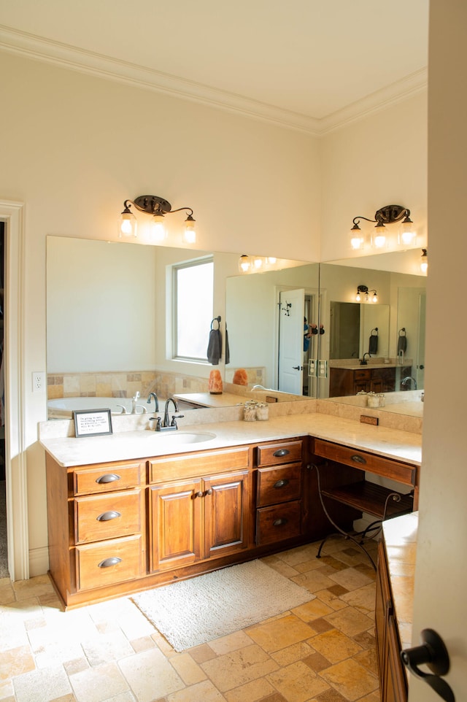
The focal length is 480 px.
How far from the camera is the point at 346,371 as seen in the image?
368cm

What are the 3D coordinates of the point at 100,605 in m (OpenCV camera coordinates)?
(-0.71, 1.36, 2.57)

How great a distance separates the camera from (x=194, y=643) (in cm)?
226

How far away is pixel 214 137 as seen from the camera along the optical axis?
3426mm

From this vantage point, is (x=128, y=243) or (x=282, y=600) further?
(x=128, y=243)

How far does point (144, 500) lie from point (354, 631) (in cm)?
126

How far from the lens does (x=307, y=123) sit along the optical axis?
12.3 feet

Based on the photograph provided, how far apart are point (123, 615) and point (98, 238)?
7.09ft

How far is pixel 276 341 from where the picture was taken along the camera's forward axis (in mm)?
3805

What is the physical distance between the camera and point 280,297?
3807 mm

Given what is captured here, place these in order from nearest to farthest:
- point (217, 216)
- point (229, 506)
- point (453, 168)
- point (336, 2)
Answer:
point (453, 168), point (336, 2), point (229, 506), point (217, 216)

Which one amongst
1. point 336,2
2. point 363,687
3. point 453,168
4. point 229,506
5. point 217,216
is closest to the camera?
point 453,168

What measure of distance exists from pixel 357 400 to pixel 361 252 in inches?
43.4

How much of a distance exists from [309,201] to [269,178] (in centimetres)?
42

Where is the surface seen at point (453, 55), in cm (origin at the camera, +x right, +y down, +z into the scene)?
(29, -39, 64)

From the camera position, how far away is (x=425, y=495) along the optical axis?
69cm

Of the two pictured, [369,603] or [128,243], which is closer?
[369,603]

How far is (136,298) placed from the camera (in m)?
3.20

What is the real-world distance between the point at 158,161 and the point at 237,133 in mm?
701

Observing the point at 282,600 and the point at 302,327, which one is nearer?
the point at 282,600

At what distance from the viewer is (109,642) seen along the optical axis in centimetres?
227

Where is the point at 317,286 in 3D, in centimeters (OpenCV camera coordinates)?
(69, -53, 393)

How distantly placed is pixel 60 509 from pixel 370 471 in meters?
1.73
